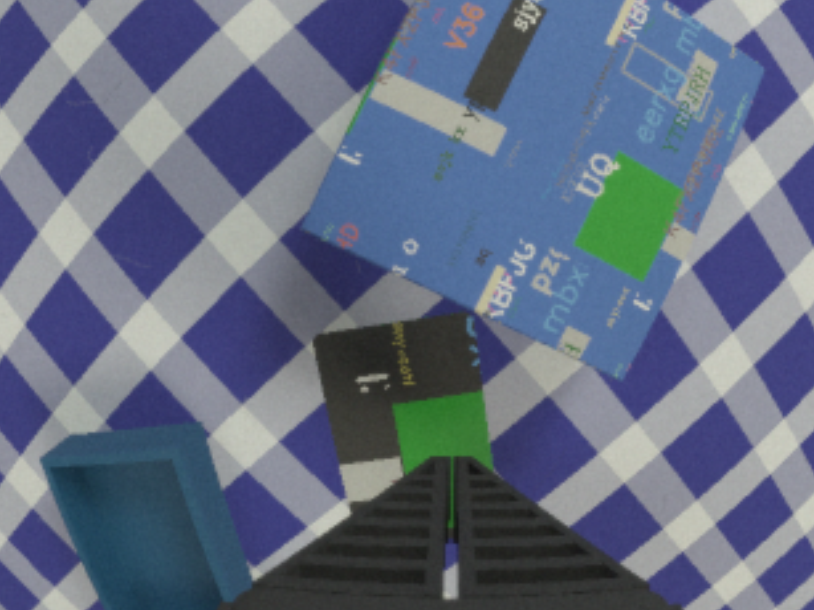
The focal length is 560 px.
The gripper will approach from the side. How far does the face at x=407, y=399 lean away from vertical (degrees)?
90
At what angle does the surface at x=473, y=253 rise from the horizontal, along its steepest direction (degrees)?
0
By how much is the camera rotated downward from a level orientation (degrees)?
80
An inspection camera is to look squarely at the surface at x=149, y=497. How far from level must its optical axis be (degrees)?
90
